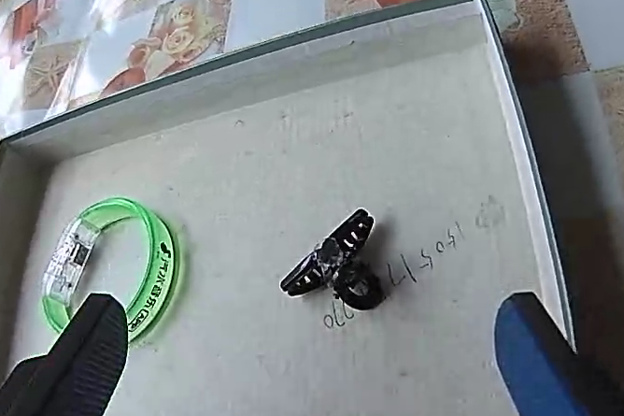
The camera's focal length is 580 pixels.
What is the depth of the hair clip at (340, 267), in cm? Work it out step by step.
Actual size ≈ 3.2 cm
Endpoints: (318, 244), (377, 305)
Size in pixels = √((377 - 318)² + (305 - 244)²) = 85 px
Depth = focal length · actual size / size in pixels = 580 · 3.2 / 85 = 21.8 cm
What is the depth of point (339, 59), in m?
0.269
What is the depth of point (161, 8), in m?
0.383
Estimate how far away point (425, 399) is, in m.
0.186
